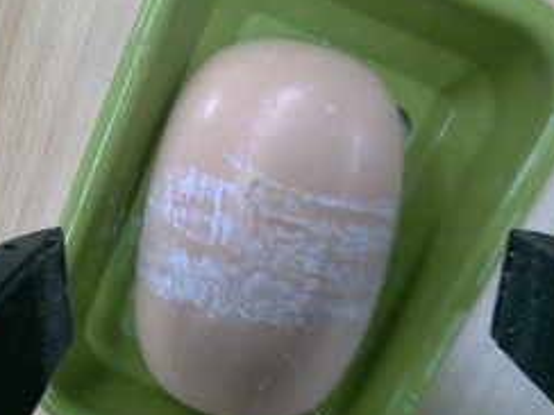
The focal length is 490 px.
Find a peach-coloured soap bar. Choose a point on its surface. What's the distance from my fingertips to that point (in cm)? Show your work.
Where the fingertips would meet: pixel (275, 253), depth ≈ 11.2 cm
Peach-coloured soap bar: pixel (273, 234), depth ≈ 10.2 cm
Forward = object depth − fingertip depth = 10.2 − 11.2 = -1.0 cm
Right of the fingertips ≈ -0.1 cm
Down from the fingertips ≈ -0.4 cm
Straight-line distance = √(forward² + right² + down²) = √((-1.0)² + (-0.1)² + (-0.4)²) = 1.1 cm
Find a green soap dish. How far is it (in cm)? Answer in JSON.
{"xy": [534, 75], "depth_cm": 10.3}
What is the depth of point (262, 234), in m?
0.102
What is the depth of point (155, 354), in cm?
11.6
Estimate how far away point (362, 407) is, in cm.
12.2
